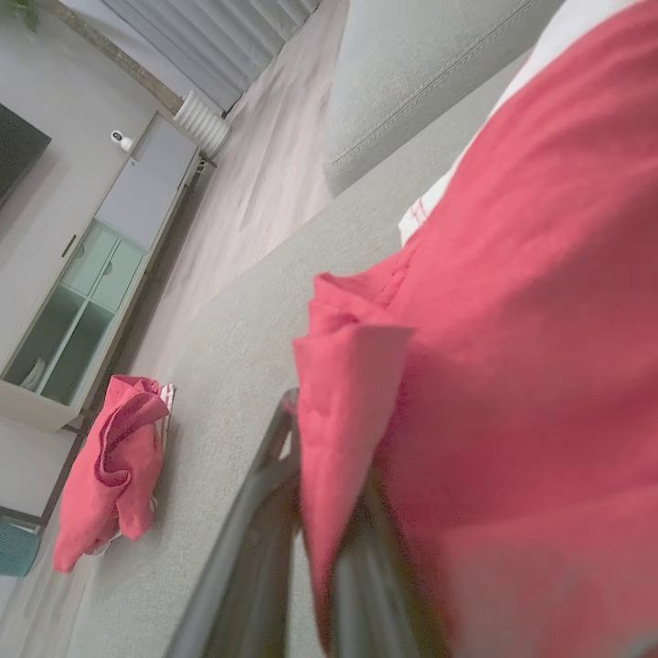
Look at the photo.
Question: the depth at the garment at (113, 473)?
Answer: 34.4 centimetres.

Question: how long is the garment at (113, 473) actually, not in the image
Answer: 16.7 centimetres.

